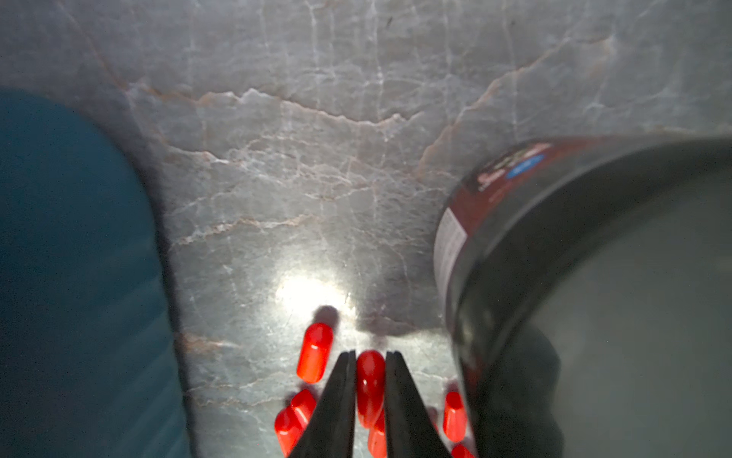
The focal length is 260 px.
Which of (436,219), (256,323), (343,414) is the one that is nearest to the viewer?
(343,414)

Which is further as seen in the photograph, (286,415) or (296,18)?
(286,415)

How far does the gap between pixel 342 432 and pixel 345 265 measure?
0.159 ft

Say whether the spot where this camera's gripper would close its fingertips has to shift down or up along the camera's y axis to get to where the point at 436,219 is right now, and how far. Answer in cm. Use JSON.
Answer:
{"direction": "up", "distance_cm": 5.2}

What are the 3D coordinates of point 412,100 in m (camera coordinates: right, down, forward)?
(0.014, -0.036, 0.081)

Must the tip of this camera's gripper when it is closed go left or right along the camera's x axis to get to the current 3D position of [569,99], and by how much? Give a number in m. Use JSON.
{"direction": "right", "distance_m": 0.059}

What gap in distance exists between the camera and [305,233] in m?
0.098

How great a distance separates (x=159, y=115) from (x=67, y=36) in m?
0.038

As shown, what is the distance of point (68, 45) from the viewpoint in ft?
0.293

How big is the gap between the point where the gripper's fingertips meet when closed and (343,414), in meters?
0.028

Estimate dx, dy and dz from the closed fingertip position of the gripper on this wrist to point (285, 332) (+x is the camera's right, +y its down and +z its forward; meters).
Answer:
(-0.037, -0.006, 0.017)

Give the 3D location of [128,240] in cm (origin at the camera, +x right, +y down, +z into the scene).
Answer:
(-8.1, 0.6, 8.6)

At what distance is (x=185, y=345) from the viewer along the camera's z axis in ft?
0.398

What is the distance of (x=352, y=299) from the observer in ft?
0.338

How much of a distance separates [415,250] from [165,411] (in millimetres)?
123

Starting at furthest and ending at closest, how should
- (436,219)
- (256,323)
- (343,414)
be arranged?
(256,323) > (436,219) > (343,414)

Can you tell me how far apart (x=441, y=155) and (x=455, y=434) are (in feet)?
0.346

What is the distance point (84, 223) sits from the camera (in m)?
0.072

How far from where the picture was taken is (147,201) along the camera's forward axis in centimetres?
9.9

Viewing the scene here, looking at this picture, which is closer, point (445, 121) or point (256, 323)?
point (445, 121)

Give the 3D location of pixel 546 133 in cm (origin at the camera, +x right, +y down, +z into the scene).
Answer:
(5.4, -2.5, 7.8)

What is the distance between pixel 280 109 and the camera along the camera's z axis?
0.086 metres

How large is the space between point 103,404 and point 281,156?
0.290 ft

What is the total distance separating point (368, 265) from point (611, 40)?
0.095m

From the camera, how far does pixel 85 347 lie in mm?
71

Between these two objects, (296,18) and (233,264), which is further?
(233,264)

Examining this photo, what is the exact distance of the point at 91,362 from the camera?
2.86 inches
